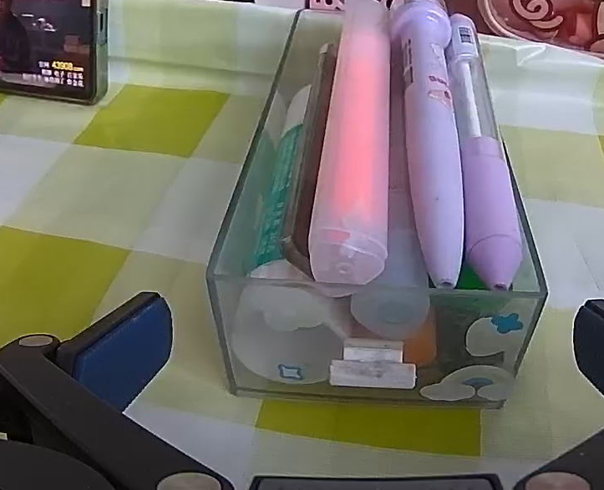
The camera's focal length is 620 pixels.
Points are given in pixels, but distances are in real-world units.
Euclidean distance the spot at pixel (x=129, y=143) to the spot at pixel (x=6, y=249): 0.073 m
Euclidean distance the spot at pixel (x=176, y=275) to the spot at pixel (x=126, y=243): 0.024 m
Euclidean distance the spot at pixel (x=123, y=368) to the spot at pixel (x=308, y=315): 0.041 m
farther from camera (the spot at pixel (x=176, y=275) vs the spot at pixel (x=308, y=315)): The spot at pixel (x=176, y=275)
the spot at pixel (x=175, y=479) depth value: 0.068 m
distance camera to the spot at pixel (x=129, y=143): 0.249 m
